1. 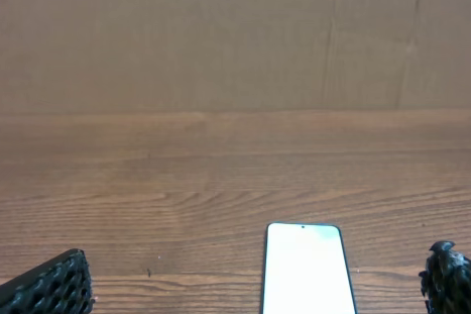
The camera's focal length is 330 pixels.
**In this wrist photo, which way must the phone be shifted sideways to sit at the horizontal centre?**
left

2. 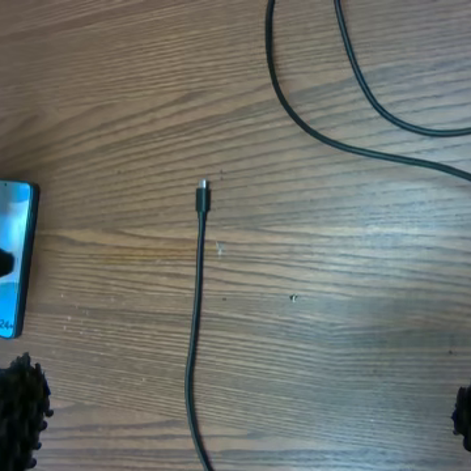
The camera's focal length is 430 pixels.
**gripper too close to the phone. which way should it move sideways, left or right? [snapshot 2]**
right

